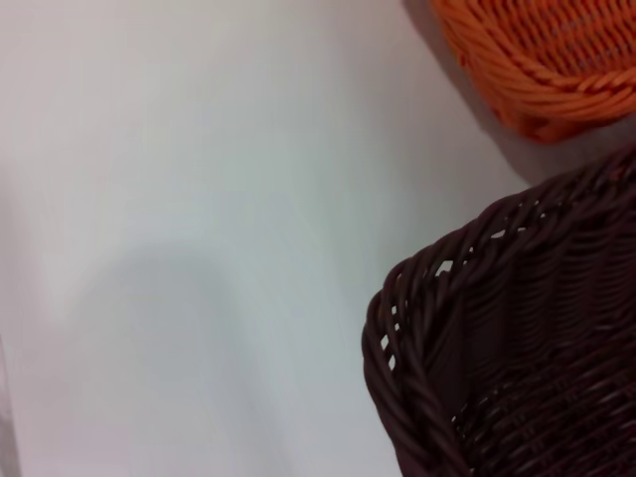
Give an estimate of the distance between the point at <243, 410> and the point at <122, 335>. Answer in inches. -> Roughly 2.7 inches
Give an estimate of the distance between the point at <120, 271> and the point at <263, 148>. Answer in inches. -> Roughly 3.7 inches
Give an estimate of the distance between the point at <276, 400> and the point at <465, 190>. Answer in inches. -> Roughly 5.3 inches
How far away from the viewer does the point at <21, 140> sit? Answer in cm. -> Roughly 32.0 centimeters
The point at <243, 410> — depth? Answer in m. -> Roughly 0.274 meters
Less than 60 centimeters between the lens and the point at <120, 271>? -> Yep
